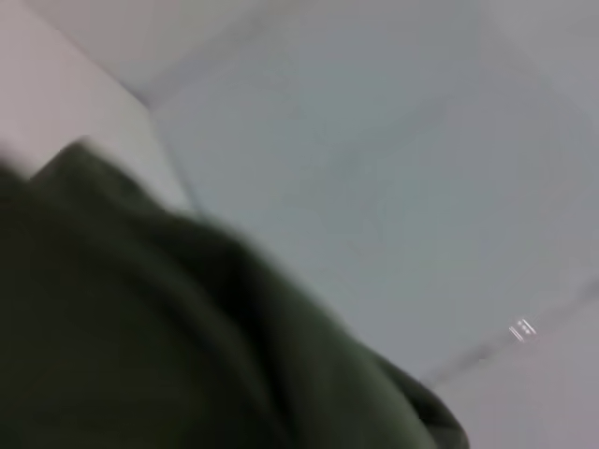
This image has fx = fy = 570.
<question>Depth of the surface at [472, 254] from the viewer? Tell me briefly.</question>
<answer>Somewhere near 83.8 centimeters.</answer>
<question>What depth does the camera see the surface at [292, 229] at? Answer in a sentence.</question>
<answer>I'd say 95.0 centimeters.</answer>
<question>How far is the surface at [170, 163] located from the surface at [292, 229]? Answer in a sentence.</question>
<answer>The distance is about 28.7 centimeters.</answer>
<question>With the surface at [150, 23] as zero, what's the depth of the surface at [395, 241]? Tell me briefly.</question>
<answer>Roughly -13.5 centimeters.</answer>
